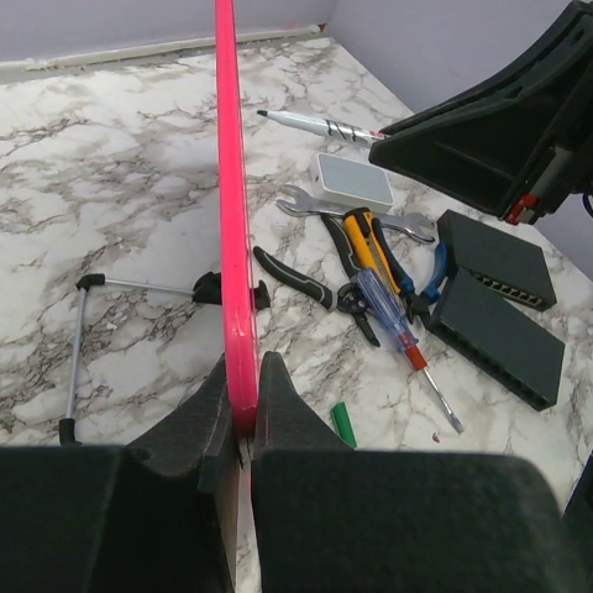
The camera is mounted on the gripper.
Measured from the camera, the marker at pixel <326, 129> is 28.4 centimeters away.
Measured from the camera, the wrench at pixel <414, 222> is 63.8 centimeters away.
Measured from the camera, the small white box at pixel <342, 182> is 59.8 centimeters away.
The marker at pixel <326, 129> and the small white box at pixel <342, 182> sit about 32.2 centimeters from each other.
